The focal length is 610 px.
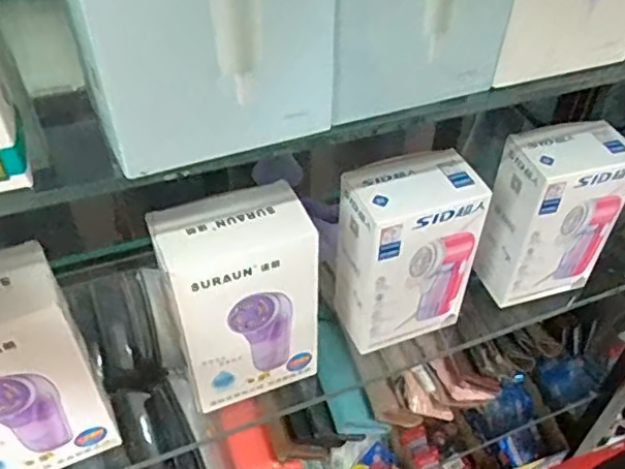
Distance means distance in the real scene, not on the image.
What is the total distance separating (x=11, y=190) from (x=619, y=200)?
0.537 meters

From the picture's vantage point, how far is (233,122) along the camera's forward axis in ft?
1.158

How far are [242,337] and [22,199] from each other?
223 millimetres

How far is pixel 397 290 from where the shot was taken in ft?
1.867

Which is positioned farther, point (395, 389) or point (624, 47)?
point (395, 389)

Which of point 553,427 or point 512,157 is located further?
point 553,427

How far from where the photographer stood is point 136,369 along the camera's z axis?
90.1 cm

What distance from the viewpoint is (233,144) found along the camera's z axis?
36.0 cm

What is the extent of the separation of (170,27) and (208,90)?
0.038 meters

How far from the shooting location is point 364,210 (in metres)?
0.521

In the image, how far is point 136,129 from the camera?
0.330 meters

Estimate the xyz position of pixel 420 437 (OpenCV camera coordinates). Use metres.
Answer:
(0.202, 0.377, 1.093)

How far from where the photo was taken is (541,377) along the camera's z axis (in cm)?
110.9

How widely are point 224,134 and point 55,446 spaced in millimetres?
315

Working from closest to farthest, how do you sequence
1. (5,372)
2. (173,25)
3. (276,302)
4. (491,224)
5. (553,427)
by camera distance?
1. (173,25)
2. (5,372)
3. (276,302)
4. (491,224)
5. (553,427)

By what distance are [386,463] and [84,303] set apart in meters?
0.578

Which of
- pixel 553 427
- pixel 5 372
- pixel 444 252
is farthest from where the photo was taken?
pixel 553 427

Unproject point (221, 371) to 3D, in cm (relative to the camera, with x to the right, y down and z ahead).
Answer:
(-7.8, 12.0, 53.4)

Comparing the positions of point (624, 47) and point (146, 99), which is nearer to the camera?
point (146, 99)

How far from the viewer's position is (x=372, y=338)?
23.68 inches

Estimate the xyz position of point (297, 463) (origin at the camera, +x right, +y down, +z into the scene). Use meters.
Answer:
(-0.020, 0.313, 0.817)

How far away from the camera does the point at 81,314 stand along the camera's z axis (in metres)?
0.966

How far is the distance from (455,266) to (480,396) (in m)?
0.385
